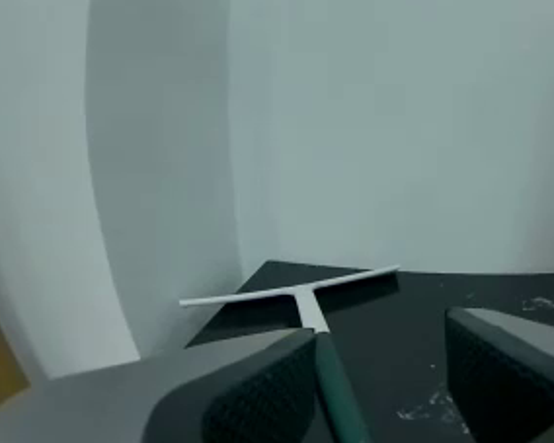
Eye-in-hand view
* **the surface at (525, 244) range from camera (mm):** 288
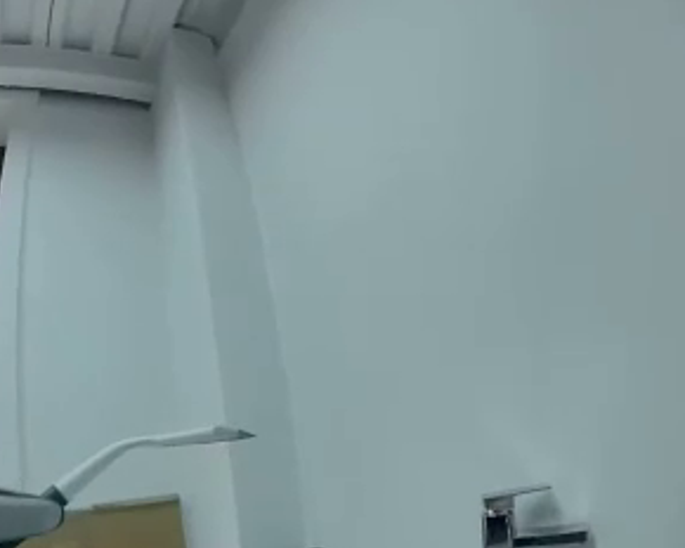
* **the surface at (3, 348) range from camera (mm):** 695
